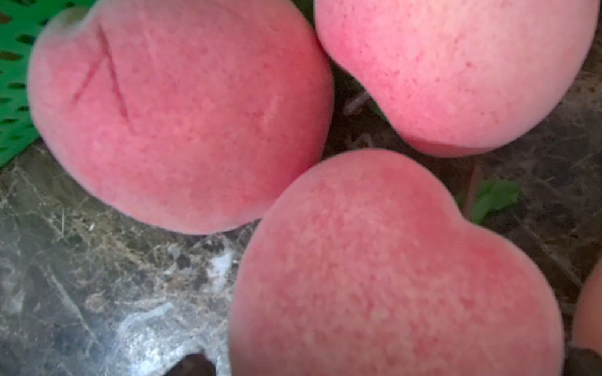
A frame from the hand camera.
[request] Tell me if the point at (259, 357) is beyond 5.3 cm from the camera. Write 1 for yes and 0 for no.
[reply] 1
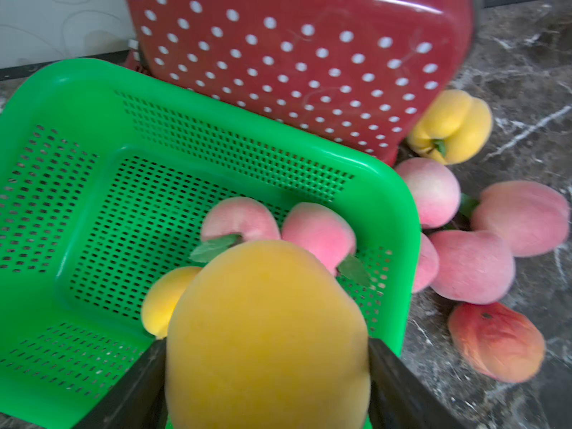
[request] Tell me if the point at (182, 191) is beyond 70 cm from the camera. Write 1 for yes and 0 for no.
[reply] 0
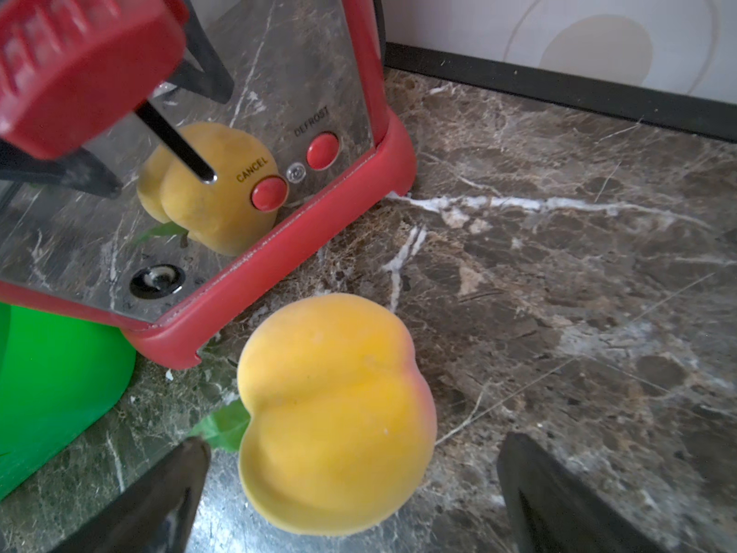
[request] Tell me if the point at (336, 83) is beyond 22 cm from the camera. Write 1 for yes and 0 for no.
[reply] 0
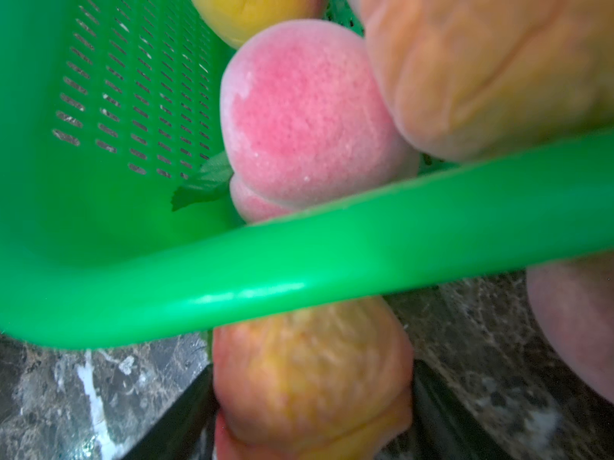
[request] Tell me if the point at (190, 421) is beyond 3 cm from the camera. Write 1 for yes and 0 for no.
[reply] 1
